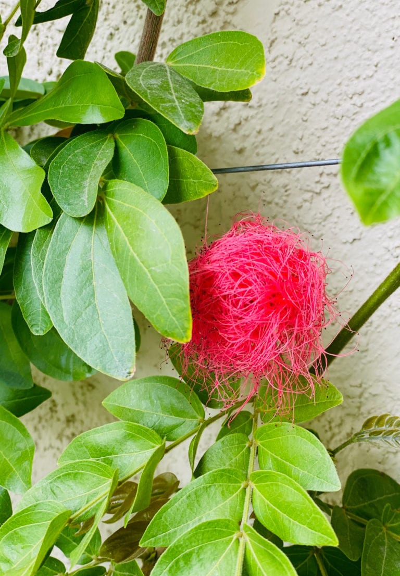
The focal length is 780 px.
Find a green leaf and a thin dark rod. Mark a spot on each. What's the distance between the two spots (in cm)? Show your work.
Green leaf: at (89, 295), depth ≈ 30.5 cm
Thin dark rod: at (276, 166), depth ≈ 35.5 cm
Difference in the image plane ≈ 9.7 cm
Depth difference = 35.5 − 30.5 = 5.0 cm
Total distance = √(difference in the image plane² + depth difference²) = √(9.7² + 5.0²) = 10.9 cm
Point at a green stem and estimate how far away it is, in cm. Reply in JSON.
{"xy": [202, 424], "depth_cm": 35.2}
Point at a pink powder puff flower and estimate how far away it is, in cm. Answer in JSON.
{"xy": [257, 313], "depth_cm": 31.5}
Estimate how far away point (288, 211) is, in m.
0.405
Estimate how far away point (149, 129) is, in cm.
31.8
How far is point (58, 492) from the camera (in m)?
0.330
